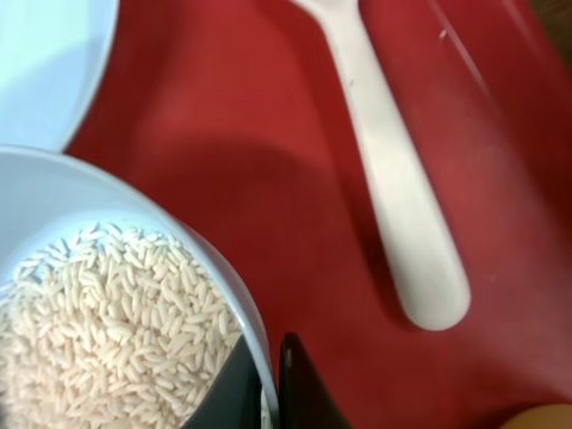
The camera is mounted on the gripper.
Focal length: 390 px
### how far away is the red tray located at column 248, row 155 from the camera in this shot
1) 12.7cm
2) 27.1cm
1

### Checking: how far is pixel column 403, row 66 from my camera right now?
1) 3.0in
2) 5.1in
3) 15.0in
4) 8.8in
2

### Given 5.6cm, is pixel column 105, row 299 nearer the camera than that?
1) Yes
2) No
2

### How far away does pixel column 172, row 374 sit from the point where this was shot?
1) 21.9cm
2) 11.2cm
2

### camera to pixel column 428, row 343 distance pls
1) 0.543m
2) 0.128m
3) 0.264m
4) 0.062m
2

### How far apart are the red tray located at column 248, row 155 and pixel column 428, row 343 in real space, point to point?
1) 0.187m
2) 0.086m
2

